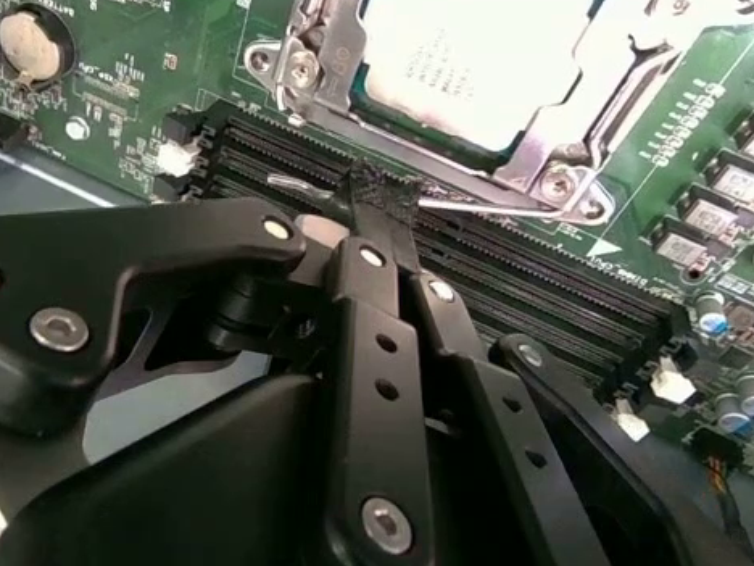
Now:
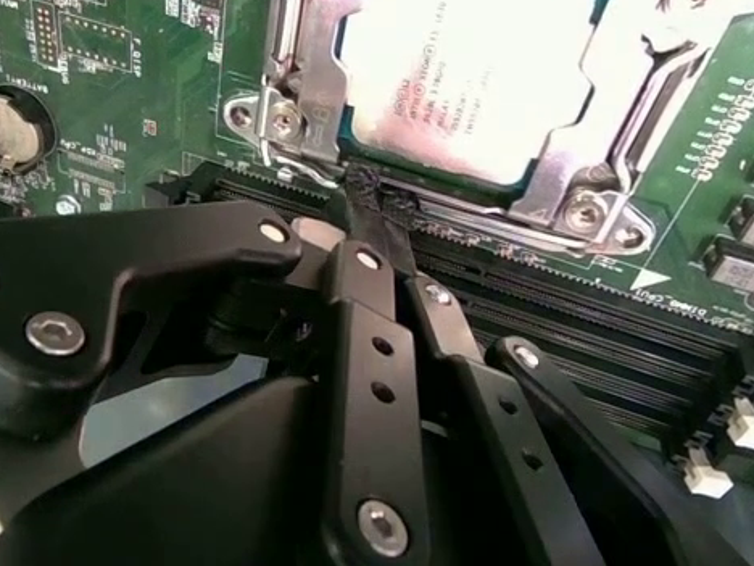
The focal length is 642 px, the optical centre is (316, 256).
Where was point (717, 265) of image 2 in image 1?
[662, 240]
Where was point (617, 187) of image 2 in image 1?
[589, 164]
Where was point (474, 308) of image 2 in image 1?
[449, 260]
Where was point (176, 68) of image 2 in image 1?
[204, 8]
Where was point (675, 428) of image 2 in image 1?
[607, 380]
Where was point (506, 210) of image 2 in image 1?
[490, 174]
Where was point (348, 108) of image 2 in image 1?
[364, 66]
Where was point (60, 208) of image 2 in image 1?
[69, 130]
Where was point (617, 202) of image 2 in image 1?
[587, 177]
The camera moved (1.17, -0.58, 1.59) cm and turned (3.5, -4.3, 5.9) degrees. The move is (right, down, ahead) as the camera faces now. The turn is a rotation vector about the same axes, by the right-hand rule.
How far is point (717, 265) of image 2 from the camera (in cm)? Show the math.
In image 1: (662, 240)
Lens distortion: small
Without the rotation = (662, 240) rotated by (-3.5, 4.3, -5.9) degrees = (725, 240)
Shift in y = 240 - 265 = -25 px
Pixels from centre = 240 - 256 = -16 px
Depth = (focal length × move down - pixels from centre × move ahead) / shift = (642 × (-0.58) - (-16) × 1.59) / (-25) = (-372.36 - (-25.44)) / (-25) = -346.92 / (-25) = 13.9 cm
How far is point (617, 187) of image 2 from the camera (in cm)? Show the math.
In image 1: (589, 164)
Lens distortion: small
Without the rotation = (589, 164) rotated by (-3.5, 4.3, -5.9) degrees = (636, 170)
Shift in x = 636 - 617 = 19 px
Pixels from centre = 636 - 316 = 320 px
Depth = (focal length × move right - pixels from centre × move ahead) / shift = (642 × 1.17 - 320 × 1.59) / 19 = (751.14 - 508.8) / 19 = 242.34 / 19 = 12.8 cm
